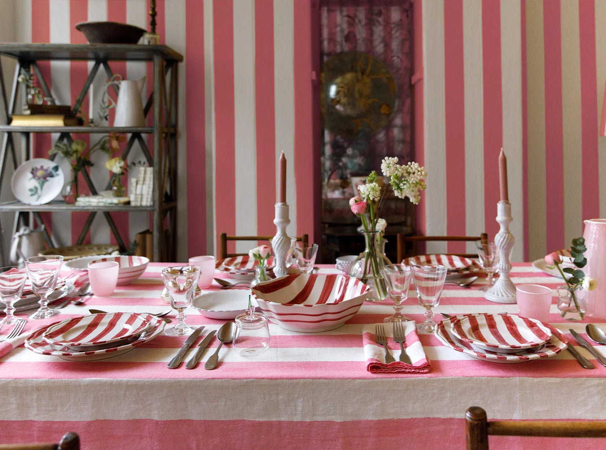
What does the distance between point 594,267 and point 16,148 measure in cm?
338

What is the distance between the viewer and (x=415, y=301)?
1.50 metres

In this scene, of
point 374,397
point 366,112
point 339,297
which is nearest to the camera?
point 374,397

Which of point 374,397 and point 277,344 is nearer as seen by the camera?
point 374,397

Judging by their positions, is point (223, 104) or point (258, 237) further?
point (223, 104)

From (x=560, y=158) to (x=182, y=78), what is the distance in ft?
7.98

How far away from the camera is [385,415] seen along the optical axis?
952mm

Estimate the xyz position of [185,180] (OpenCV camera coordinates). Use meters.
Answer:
(-0.77, -0.29, 3.39)

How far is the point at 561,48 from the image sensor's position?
3.14 meters

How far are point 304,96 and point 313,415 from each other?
7.55 feet

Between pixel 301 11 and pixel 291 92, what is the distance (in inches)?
18.3

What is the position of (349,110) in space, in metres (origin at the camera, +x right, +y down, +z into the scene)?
(0.32, -0.78, 3.51)

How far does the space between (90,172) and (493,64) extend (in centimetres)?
258

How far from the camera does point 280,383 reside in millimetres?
959

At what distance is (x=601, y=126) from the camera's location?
3.05 metres

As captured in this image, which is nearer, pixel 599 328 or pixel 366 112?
pixel 599 328

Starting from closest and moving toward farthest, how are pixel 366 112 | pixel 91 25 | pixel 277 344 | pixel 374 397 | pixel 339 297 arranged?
pixel 374 397, pixel 277 344, pixel 339 297, pixel 91 25, pixel 366 112

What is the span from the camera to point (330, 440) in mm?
951

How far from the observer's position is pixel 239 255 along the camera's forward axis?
2201 mm

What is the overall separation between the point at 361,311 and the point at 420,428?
0.47 m

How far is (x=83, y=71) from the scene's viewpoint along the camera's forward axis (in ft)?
10.9

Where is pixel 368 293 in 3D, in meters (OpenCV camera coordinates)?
(0.19, 0.20, 1.48)

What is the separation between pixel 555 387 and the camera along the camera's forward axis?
0.95 meters
